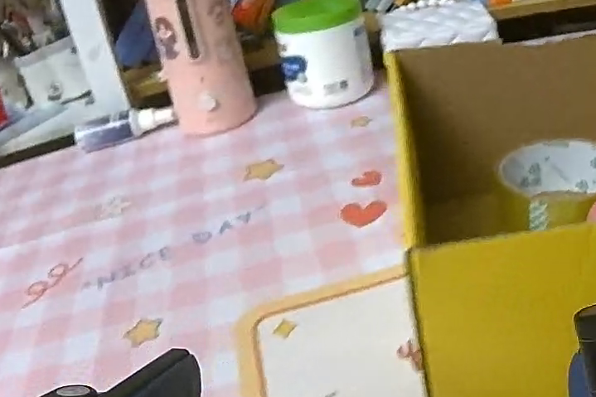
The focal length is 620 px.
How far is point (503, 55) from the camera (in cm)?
39.0
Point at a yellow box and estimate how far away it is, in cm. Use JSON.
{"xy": [497, 301], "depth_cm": 22.5}
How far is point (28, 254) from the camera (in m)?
0.478
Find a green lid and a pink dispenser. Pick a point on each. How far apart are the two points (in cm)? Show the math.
Green lid: pixel (317, 13), depth ≈ 57.8 cm
Pink dispenser: pixel (188, 6), depth ≈ 54.4 cm
Difference across the image ≈ 12.1 cm
Depth difference = 57.8 - 54.4 = 3.4 cm
Total distance = sqrt(difference across the image^2 + depth difference^2) = sqrt(12.1^2 + 3.4^2) = 12.6 cm
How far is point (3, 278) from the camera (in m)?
0.451
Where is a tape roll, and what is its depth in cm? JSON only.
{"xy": [571, 177], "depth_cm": 42.6}
